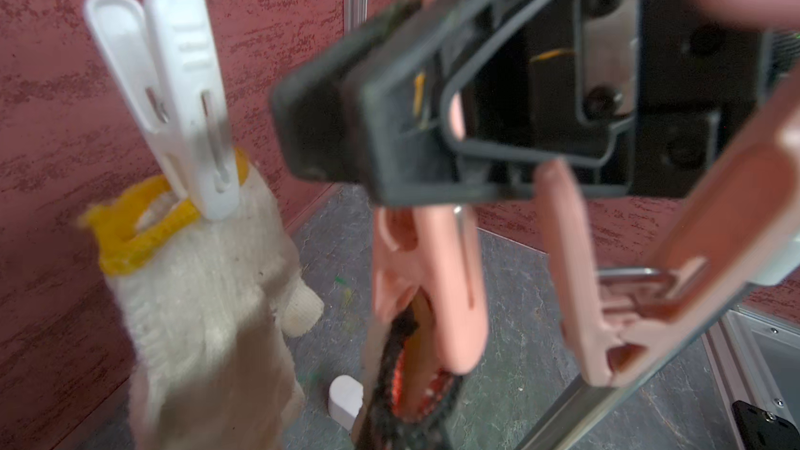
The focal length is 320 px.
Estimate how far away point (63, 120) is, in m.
0.268
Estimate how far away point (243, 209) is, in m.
0.107
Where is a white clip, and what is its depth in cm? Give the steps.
Location: (183, 76)
Edge pixels: (112, 77), (216, 57)
Apparent size = sqrt((216 - 112)**2 + (77 - 57)**2) = 106 px
Real size ~ 2.5 cm
Depth = focal length * real size / apparent size = 320 * 2.5 / 106 = 7.5 cm
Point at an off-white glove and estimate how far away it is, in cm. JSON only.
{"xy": [204, 290], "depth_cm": 9.9}
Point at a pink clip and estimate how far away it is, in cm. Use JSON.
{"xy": [433, 285], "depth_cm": 6.0}
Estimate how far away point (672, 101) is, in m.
0.080
